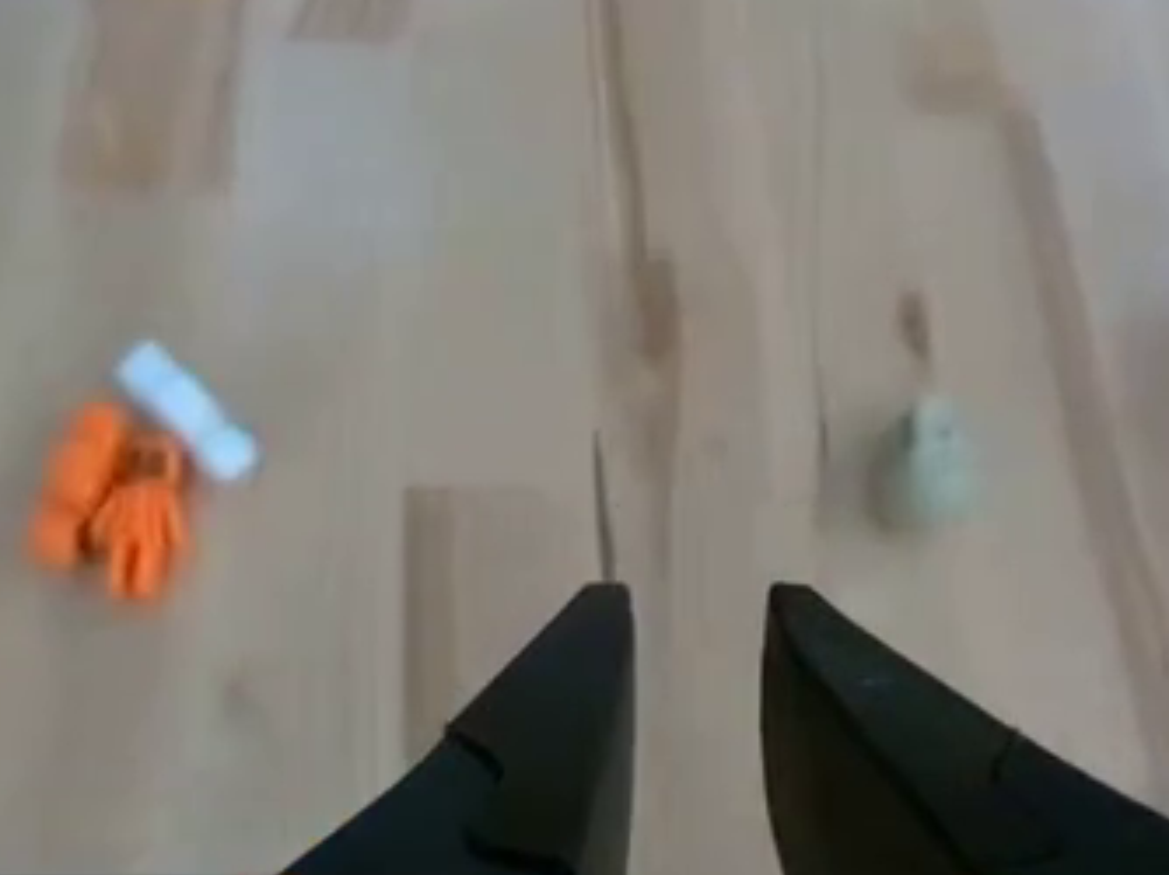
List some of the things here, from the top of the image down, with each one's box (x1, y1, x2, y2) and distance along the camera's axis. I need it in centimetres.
1. small white toy: [116, 340, 259, 483]; 24.8 cm
2. small white toy: [875, 396, 976, 528]; 26.4 cm
3. orange toy: [28, 402, 133, 570]; 23.9 cm
4. orange toy: [88, 434, 189, 602]; 23.9 cm

